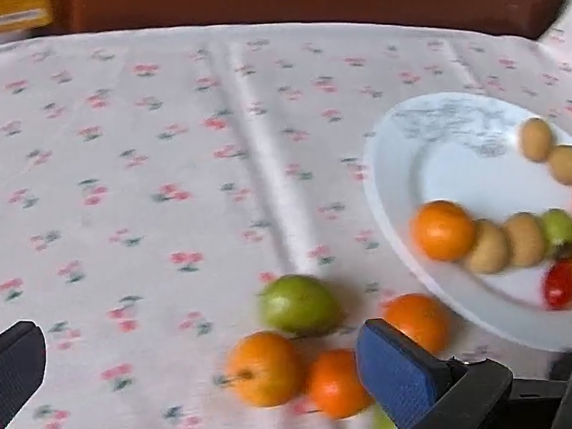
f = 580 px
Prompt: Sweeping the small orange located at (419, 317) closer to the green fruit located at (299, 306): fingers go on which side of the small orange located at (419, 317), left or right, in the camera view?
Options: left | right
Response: right

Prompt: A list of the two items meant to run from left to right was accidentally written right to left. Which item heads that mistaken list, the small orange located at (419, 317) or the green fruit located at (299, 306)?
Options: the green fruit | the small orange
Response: the small orange

